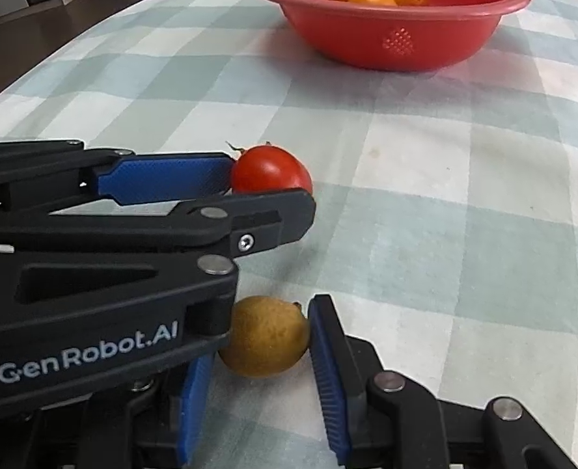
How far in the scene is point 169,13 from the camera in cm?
34.1

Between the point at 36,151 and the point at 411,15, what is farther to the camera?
the point at 411,15

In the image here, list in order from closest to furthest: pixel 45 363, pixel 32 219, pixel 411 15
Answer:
1. pixel 45 363
2. pixel 32 219
3. pixel 411 15

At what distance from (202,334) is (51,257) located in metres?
0.031

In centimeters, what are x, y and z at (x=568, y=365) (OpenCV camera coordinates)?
(9.9, 4.8, 11.1)

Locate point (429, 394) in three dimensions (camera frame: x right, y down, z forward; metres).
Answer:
(0.030, 0.034, 0.077)

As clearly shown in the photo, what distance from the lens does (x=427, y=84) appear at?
0.696 feet

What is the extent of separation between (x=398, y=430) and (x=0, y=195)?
13.1cm

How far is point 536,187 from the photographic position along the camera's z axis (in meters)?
0.159

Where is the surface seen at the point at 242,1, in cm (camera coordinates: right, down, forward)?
(-4.2, -22.5, 33.8)

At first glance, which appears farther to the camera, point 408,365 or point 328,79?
point 328,79

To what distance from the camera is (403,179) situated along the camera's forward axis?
6.81 inches

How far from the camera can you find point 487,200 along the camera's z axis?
0.160m

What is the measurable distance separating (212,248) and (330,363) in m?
0.039

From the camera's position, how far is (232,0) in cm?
34.3

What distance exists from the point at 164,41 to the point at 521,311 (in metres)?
0.318

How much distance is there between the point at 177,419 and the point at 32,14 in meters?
3.670

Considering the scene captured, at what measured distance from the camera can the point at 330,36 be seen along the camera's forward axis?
207 mm

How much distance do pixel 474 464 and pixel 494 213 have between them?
11.4 cm

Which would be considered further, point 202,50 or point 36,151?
point 202,50

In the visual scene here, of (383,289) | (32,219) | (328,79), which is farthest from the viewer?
(328,79)

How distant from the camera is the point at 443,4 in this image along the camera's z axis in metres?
0.270

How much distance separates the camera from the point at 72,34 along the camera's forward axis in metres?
1.800
